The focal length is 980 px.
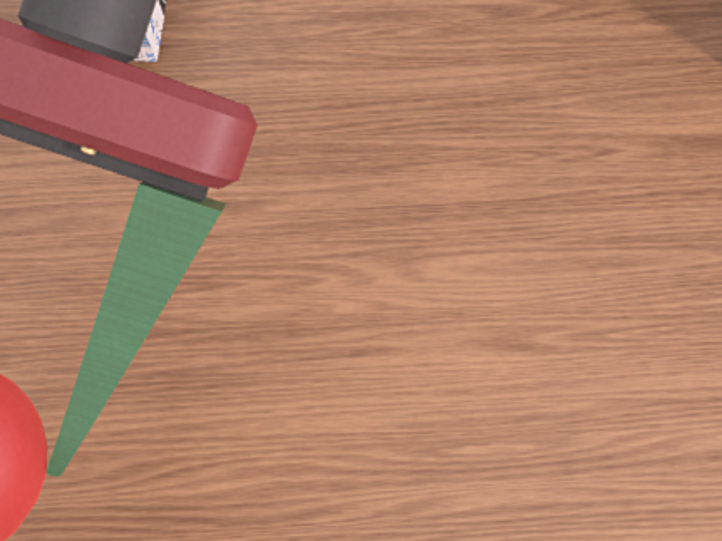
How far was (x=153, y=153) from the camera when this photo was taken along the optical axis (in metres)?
0.334

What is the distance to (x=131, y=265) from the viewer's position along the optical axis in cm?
34.7

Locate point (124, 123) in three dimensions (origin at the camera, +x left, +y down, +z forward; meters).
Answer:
(0.078, -0.049, 0.331)

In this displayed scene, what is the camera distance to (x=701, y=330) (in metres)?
0.481

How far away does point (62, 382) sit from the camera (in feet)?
1.601

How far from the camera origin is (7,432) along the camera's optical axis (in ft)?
1.127

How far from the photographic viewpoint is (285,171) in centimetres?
52.9

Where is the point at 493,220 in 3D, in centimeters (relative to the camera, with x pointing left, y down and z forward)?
(-7.0, -2.7, 51.1)

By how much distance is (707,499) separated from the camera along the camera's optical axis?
1.473 ft

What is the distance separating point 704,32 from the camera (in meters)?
0.553

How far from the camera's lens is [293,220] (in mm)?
517

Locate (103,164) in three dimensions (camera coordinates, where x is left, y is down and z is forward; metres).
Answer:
(0.088, -0.037, 0.344)
